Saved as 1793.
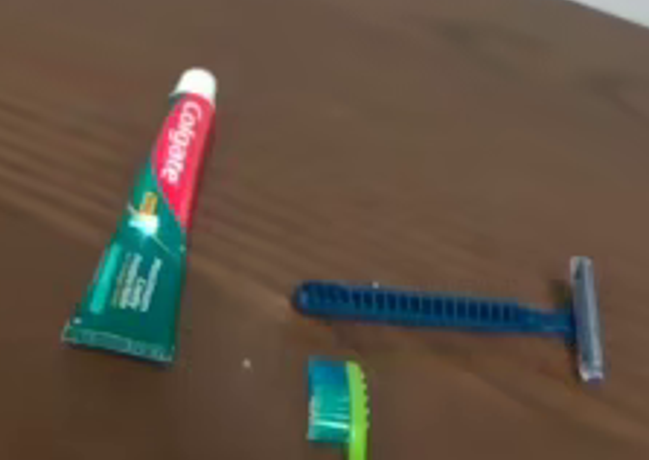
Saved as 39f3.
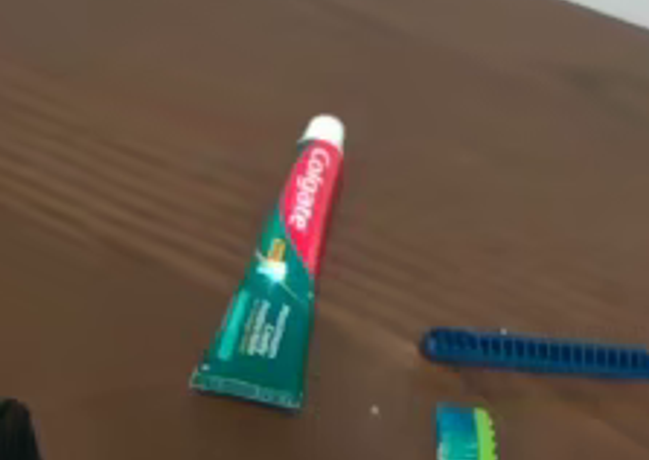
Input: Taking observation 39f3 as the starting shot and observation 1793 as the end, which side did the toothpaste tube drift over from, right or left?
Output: Right
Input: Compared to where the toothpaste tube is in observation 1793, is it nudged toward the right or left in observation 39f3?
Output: Right
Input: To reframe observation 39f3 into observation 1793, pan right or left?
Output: Right
